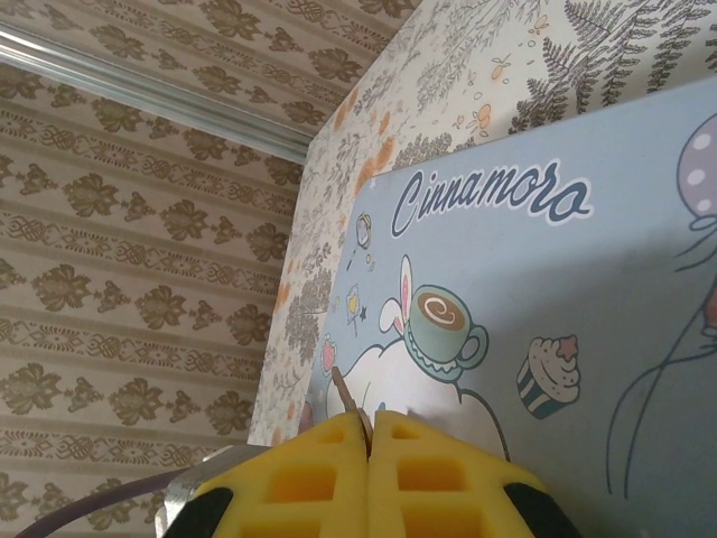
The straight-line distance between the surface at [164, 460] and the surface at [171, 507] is 573 mm.
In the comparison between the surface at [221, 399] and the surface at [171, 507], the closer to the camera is the surface at [171, 507].
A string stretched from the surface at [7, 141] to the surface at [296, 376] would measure 543 mm.
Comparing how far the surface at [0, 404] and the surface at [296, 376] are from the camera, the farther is the surface at [0, 404].
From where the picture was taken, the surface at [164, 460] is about 644 mm away.
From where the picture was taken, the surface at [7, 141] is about 614 mm away.
